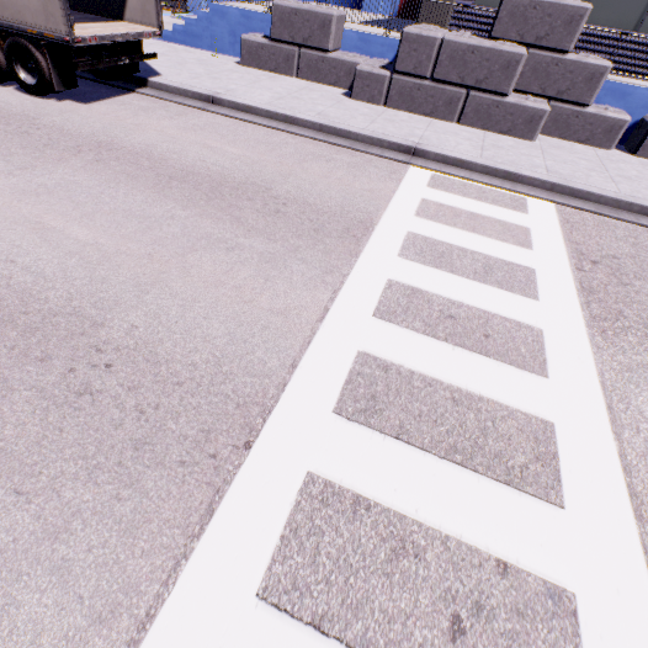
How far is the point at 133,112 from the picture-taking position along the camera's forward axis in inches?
322

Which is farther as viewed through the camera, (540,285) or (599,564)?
(540,285)

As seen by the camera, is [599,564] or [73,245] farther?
[73,245]

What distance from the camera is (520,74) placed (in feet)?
32.9

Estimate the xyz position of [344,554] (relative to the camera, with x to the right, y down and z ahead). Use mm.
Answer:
(123, 1486, 2660)

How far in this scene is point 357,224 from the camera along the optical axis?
5.96 meters

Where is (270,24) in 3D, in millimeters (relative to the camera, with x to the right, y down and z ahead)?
(-1722, -9572, 11919)

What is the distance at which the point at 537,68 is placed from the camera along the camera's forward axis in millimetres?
9851

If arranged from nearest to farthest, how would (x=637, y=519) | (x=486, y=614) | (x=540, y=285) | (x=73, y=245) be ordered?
(x=486, y=614)
(x=637, y=519)
(x=73, y=245)
(x=540, y=285)

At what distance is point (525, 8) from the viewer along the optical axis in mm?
9212

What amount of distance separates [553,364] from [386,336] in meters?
1.81

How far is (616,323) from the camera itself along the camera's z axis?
511 centimetres

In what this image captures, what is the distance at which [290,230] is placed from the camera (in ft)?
18.1

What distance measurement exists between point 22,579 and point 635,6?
16.5 meters

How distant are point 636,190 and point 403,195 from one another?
5.18 m

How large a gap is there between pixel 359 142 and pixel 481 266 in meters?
4.68

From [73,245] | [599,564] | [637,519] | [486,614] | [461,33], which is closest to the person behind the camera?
[486,614]

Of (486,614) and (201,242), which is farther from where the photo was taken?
(201,242)

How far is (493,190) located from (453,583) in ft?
23.7

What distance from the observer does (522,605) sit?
2644 mm

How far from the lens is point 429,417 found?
3.57m

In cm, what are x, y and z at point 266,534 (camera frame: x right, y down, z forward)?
(-38, 137, 266)

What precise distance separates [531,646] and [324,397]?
6.63 feet
